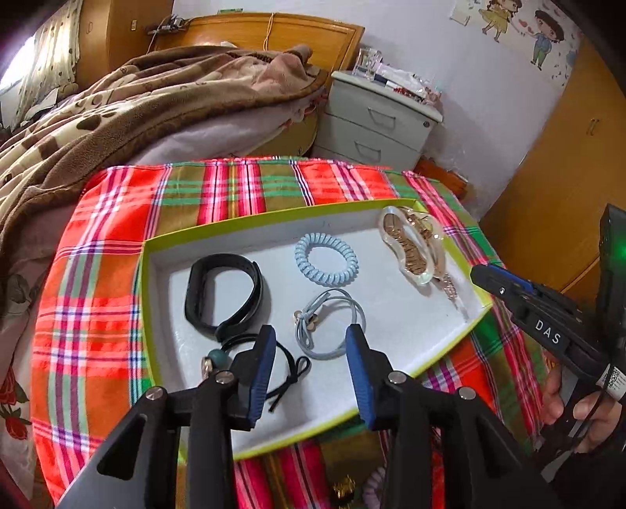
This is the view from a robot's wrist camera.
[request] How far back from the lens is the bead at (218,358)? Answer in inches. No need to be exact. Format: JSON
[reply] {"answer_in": 5}
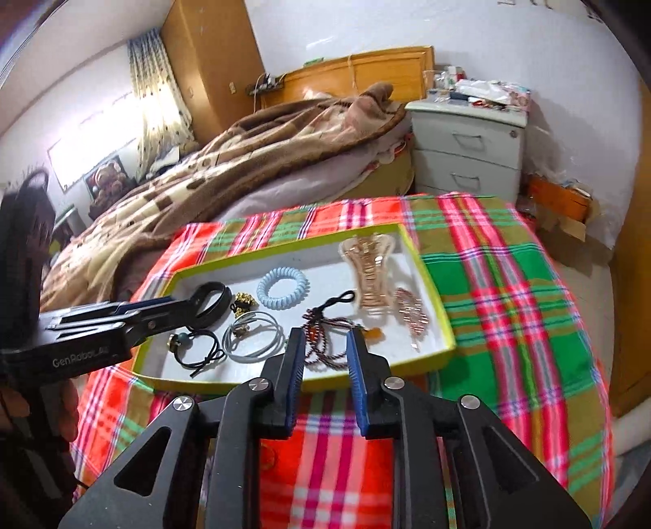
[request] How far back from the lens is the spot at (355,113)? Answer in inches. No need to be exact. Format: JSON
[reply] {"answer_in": 28}
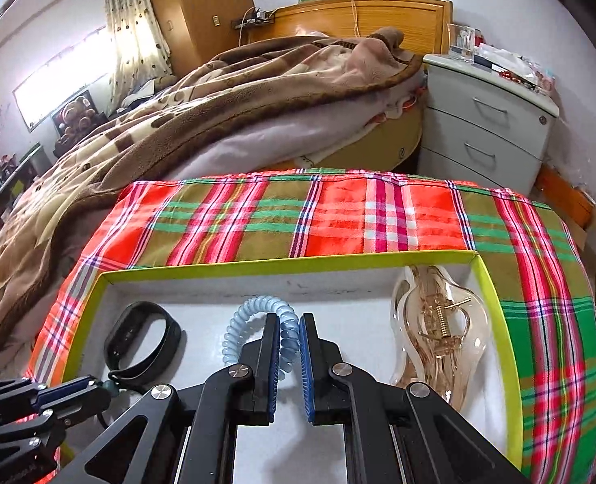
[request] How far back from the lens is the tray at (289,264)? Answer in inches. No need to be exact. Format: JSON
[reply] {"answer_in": 6}
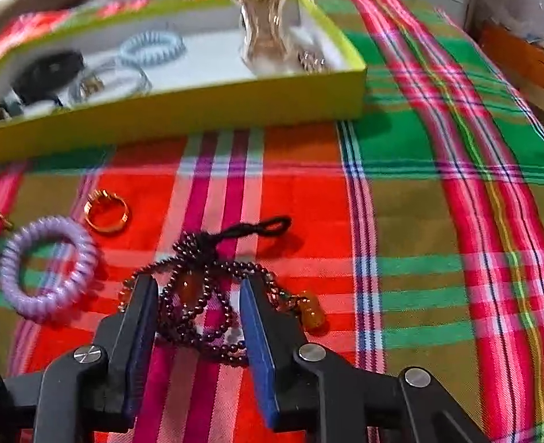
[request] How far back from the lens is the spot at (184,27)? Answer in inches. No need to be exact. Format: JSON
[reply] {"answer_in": 10}
